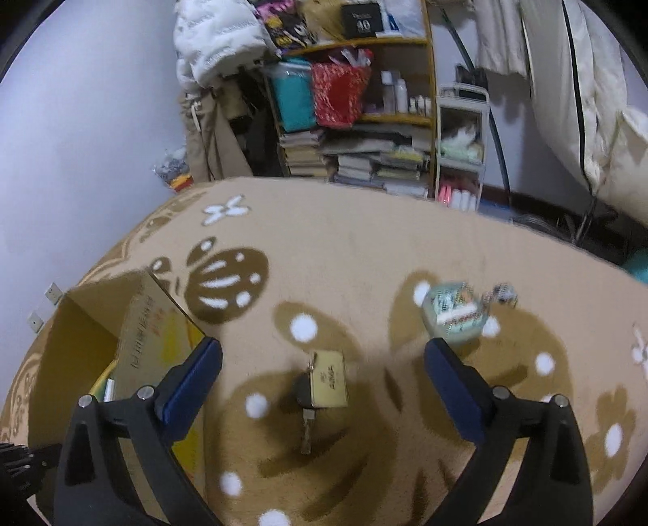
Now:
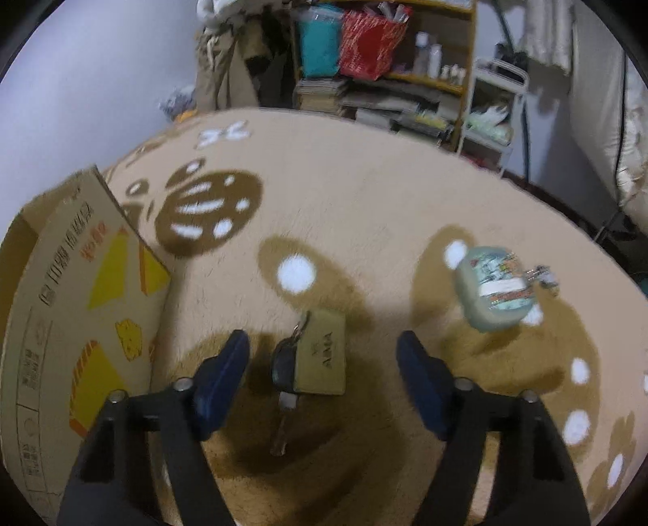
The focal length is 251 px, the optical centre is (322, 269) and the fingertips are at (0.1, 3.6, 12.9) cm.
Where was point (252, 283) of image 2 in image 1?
[272, 338]
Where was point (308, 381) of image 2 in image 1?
[321, 399]
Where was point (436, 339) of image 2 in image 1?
[409, 361]
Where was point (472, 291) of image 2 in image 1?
[432, 321]
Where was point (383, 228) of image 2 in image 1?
[364, 281]
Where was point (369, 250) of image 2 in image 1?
[355, 301]
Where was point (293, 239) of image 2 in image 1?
[298, 302]
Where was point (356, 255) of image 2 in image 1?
[346, 307]
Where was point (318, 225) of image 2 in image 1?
[315, 287]
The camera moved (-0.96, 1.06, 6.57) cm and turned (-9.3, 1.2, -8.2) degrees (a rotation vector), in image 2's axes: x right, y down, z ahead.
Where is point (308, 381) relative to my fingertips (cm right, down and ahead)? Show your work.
In image 1: (321, 399)
Lens distortion: too large to triangulate
Estimated depth ≈ 12.2 cm
Right of the camera ≈ -0.7 cm
Down from the camera ≈ 5.9 cm
Offset = (right, down, depth) - fingertips = (-0.7, 5.9, 12.2) - (0.1, 3.6, 12.9) = (-0.8, 2.3, -0.7) cm
Is that point where the fingertips would close? no
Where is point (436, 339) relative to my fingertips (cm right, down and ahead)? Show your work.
In image 1: (409, 361)
Lens distortion: too large to triangulate
Estimated depth ≈ 13.7 cm
Right of the camera ≈ 6.9 cm
Down from the camera ≈ 4.3 cm
Offset = (right, down, depth) - fingertips = (6.9, 4.3, 13.7) - (0.1, 3.6, 12.9) = (6.8, 0.7, 0.8) cm
Is that point where the fingertips would close? no
